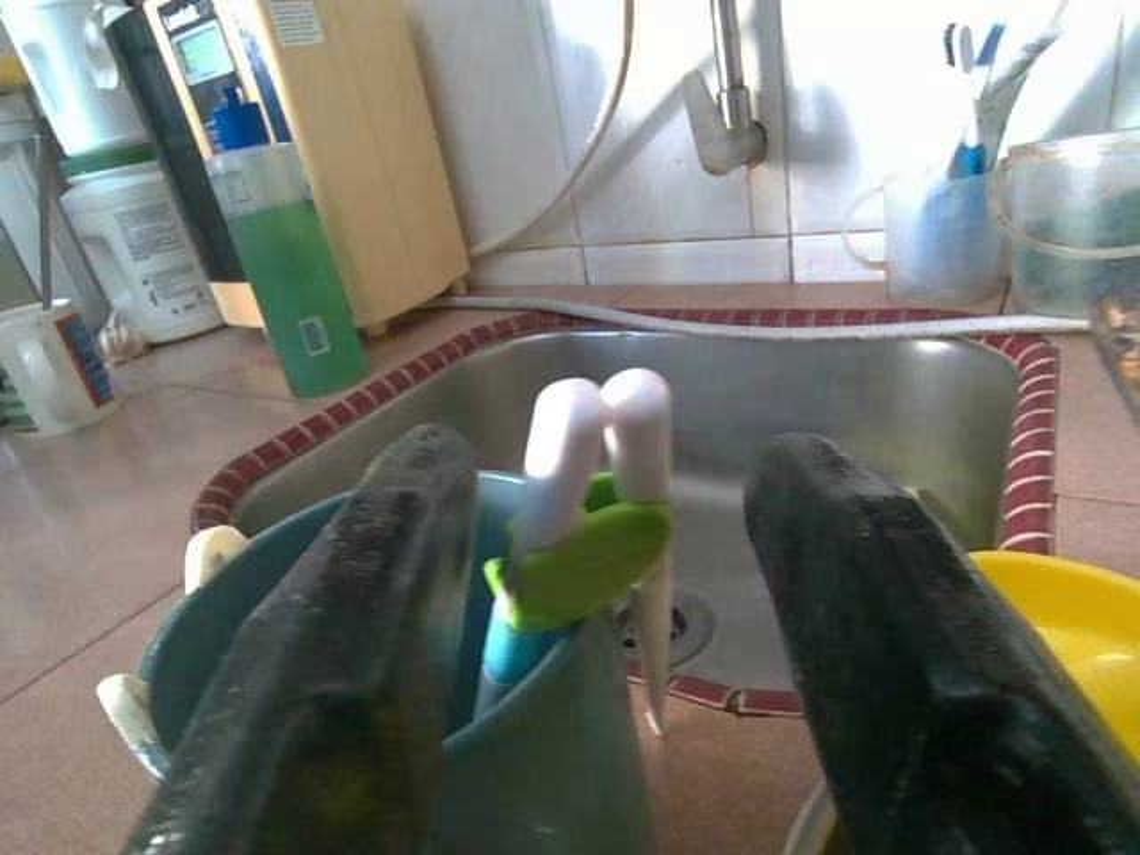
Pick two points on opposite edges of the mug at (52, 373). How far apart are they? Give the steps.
True size ≈ 9.5 cm
Endpoints: (41, 306), (62, 431)
Size in pixels = √((62 - 41)² + (431 - 306)²) = 127 px
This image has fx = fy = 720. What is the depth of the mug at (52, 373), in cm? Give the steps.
Depth = focal length × true size / size in pixels = 720 × 9.5 / 127 = 53.9 cm
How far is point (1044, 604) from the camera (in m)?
0.129
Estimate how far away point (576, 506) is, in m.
0.091
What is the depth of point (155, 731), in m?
0.096
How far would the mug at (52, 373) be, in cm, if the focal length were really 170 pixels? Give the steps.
Depth = focal length × true size / size in pixels = 170 × 9.5 / 127 = 12.7 cm
